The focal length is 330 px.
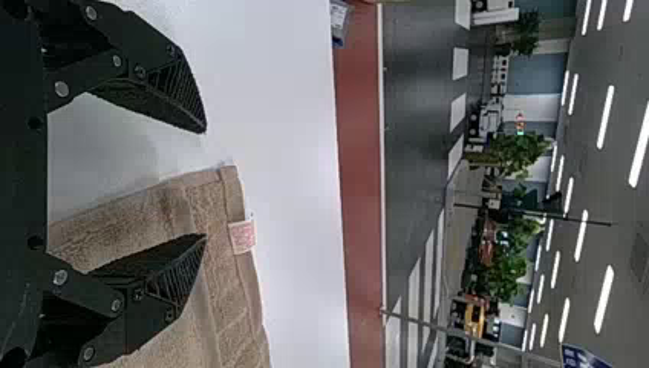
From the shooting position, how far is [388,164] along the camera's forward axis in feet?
10.472

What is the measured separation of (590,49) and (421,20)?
780.0 centimetres

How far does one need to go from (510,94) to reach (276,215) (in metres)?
14.544

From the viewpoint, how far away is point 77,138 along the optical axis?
15.9cm

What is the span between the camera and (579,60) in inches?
381.27

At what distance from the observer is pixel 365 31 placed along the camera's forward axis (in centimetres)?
242.8

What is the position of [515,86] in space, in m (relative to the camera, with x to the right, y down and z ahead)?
(7.205, -3.631, 12.449)

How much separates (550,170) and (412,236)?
1000.2 cm

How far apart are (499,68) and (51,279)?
48.135ft

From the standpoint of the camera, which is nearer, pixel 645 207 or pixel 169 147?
pixel 169 147

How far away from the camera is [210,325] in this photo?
243 mm

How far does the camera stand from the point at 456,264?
8.079 metres

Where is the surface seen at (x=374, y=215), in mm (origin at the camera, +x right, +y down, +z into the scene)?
(445, 294, 2985)

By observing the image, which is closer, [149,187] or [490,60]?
[149,187]

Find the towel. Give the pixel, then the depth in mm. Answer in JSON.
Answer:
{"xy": [222, 282], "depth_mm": 250}

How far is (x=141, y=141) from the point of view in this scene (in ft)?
0.615

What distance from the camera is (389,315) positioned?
11.262 feet

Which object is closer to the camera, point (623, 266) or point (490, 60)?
point (623, 266)
